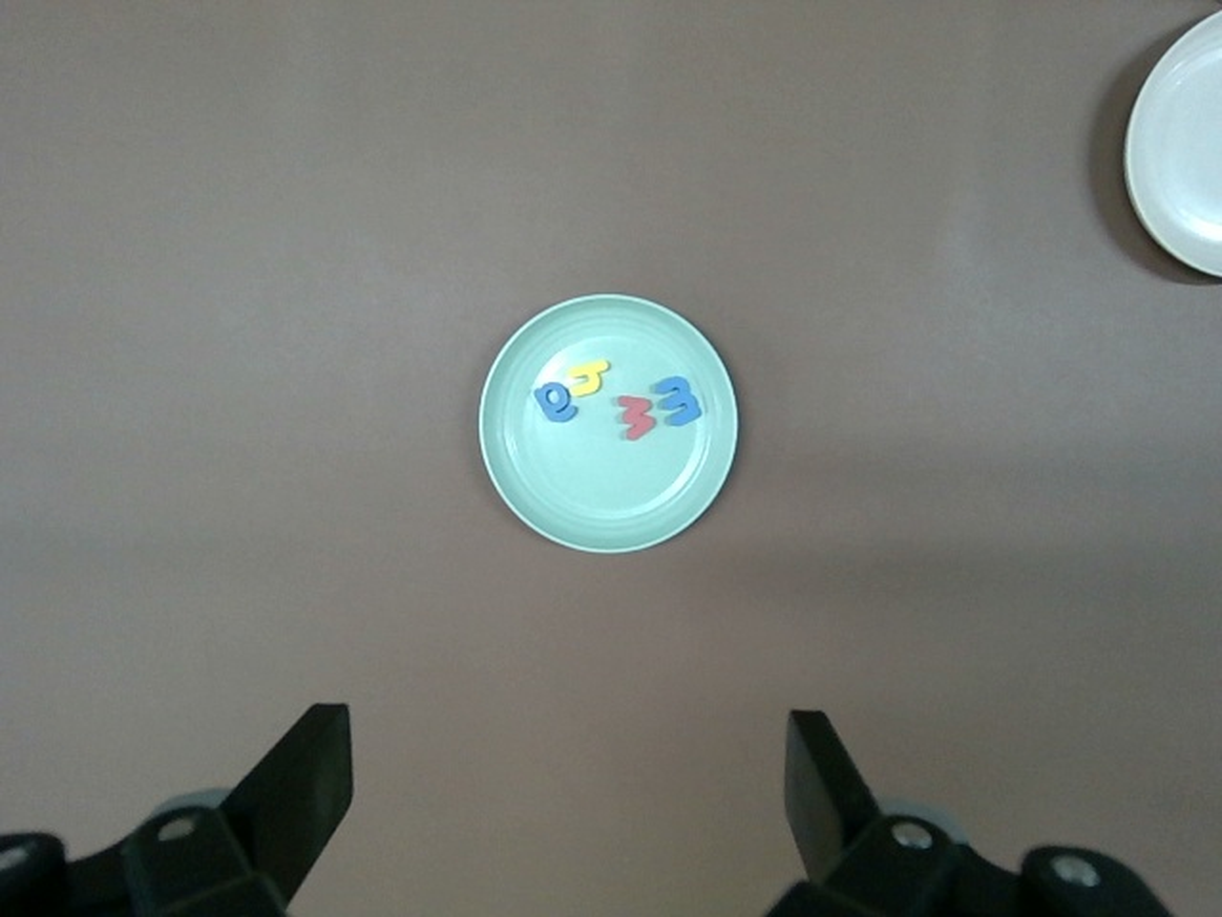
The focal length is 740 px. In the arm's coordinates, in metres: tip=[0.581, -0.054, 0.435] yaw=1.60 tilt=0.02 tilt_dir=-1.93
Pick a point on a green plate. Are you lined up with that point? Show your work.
Green plate: pixel (602, 509)
Where the gripper would land: (616, 501)
Error right in the picture: about -0.011 m
Error up in the picture: about -0.006 m
Picture right, in the arm's axes = (cos(yaw), sin(yaw)) = (cos(1.60), sin(1.60)) = (-0.029, 1.000)
Picture up, in the arm's axes = (-sin(yaw), cos(yaw)) = (-1.000, -0.029)
Move = error right * picture right + error up * picture up = -0.011 * (-0.029, 1.000) + (-0.006) * (-1.000, -0.029) = (0.006, -0.011) m
New position = tip + move = (0.581, -0.054) + (0.006, -0.011) = (0.587, -0.065) m
Length of the move = sqrt(0.006^2 + (-0.011)^2) = 0.013 m
Lined up (within 0.02 m)? 0.013 < 0.02, so yes
